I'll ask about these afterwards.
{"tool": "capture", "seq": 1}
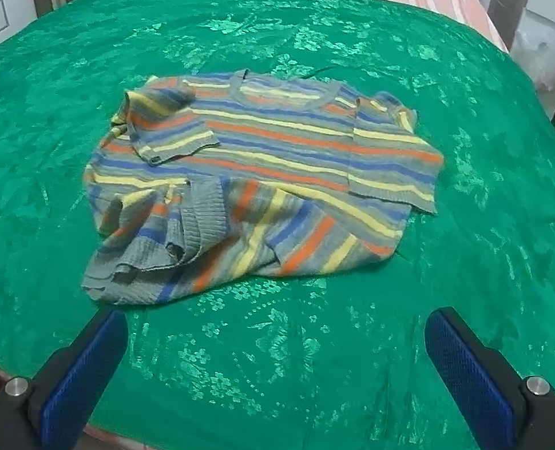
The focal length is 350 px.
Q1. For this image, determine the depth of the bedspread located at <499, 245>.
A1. 34.2 cm

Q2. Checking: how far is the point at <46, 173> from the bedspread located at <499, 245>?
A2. 55.7 cm

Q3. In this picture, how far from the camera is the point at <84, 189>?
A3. 36.6 cm

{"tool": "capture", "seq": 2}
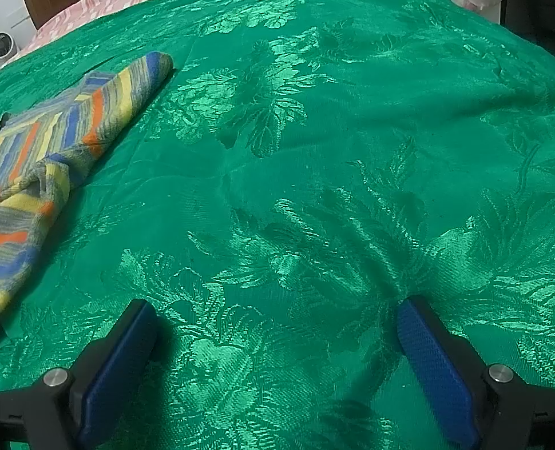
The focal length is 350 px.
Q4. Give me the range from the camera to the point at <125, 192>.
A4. 18.2 cm

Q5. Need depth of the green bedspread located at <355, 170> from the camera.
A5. 14.1 cm

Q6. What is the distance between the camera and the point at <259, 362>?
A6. 9.8 cm

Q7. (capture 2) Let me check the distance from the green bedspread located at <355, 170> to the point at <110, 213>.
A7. 12.1 cm

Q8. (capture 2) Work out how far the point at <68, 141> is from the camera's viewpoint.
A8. 22.7 cm

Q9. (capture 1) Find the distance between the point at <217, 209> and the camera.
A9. 29.5 cm

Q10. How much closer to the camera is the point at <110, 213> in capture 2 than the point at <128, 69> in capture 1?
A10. 39.8 cm

